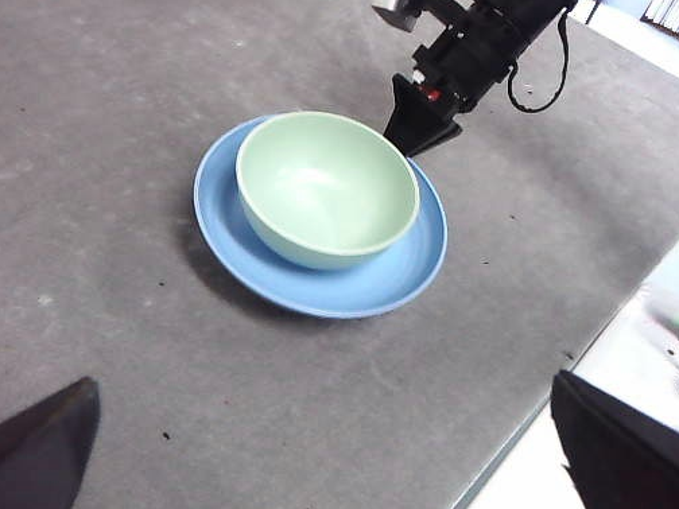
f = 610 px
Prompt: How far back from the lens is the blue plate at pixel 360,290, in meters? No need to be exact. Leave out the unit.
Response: 0.48

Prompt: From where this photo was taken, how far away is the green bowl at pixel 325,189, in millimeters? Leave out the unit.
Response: 530

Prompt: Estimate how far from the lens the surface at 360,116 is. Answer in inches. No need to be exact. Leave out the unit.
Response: 27

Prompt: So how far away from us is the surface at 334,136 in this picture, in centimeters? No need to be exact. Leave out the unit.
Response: 52

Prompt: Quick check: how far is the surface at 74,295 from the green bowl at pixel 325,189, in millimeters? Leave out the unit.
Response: 218

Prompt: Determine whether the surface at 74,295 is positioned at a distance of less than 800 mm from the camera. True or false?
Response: True

